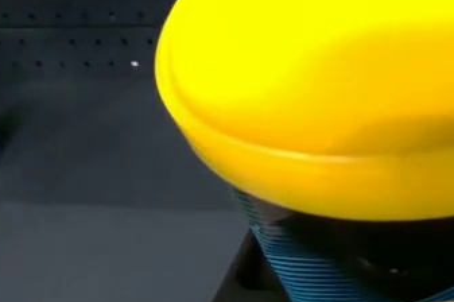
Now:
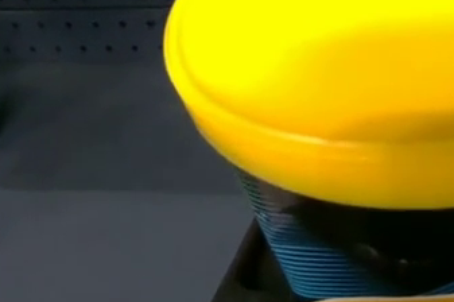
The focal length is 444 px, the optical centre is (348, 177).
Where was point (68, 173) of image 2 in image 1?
[67, 188]
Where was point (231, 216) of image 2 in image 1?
[221, 233]
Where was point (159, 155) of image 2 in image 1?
[155, 171]
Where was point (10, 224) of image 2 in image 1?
[10, 238]
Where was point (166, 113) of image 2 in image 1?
[163, 130]
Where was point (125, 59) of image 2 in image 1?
[127, 75]
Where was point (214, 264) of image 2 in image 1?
[203, 282]
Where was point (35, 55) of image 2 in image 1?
[41, 70]
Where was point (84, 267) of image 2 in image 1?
[78, 282]
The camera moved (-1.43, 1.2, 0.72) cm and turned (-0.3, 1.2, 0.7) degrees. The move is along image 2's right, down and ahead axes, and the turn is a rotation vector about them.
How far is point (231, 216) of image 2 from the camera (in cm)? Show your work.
Match in image 1: (221, 233)
Lens distortion: small
With the camera's turn undone = (221, 233) rotated by (0.3, -1.2, -0.7) degrees = (212, 233)
Parallax in x = 212 - 231 = -19 px
Pixels from centre = 212 - 348 = -136 px
Depth = (focal length * move right - pixels from centre * move ahead) / parallax = (444 * (-1.43) - (-136) * 0.72) / (-19) = (-634.92 - (-97.92)) / (-19) = -537 / (-19) = 28.3 cm
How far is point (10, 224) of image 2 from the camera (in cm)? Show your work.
Match in image 1: (10, 238)
Lens distortion: too large to triangulate
Estimated depth: about 28.5 cm
